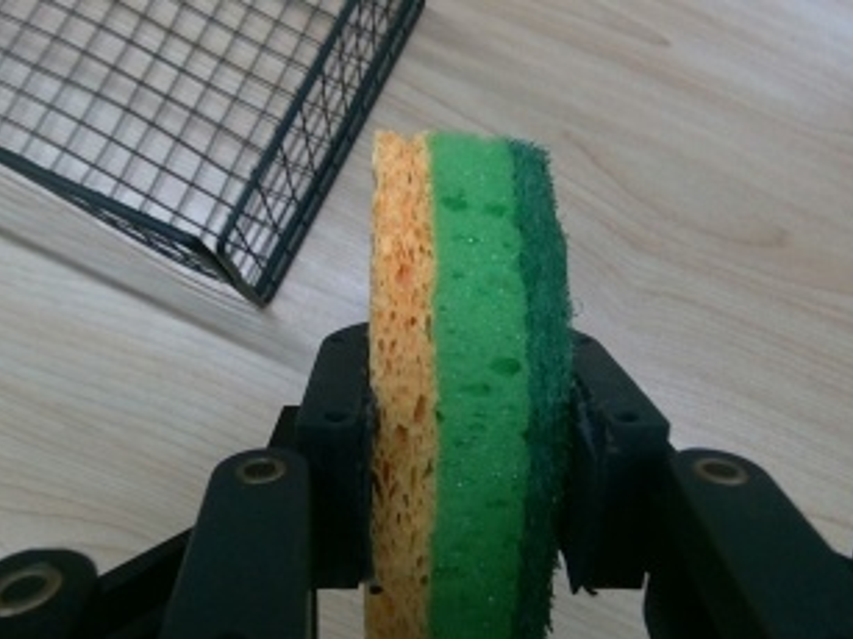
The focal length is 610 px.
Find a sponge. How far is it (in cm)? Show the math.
Pixel: (468, 304)
Edges: (375, 399), (567, 401)
Size in the image = √((567 - 375)² + (401 - 399)²) = 192 px
True size ≈ 2.6 cm
Distance from the camera = focal length × true size / size in the image = 610 × 2.6 / 192 = 8.3 cm
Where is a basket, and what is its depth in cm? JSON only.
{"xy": [173, 109], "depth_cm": 23.7}
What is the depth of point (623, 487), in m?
0.076
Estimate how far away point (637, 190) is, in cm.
24.1
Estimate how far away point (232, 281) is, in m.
0.183
